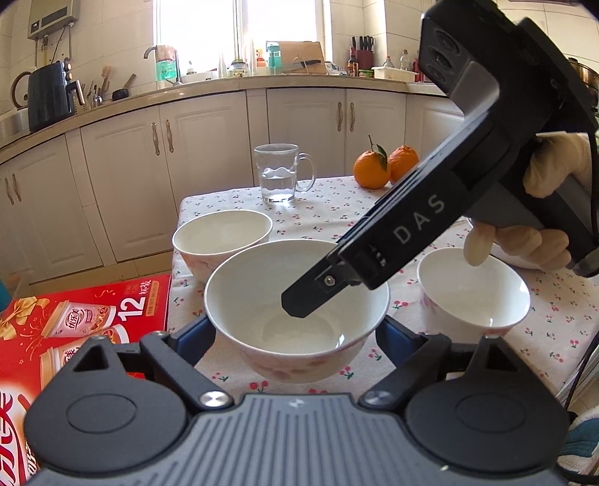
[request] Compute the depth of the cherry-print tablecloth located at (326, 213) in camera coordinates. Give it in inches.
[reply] about 17.8 inches
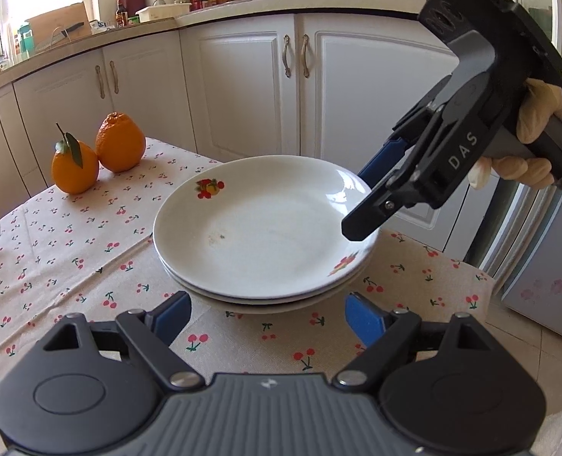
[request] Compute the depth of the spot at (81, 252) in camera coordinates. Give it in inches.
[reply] about 9.8 inches
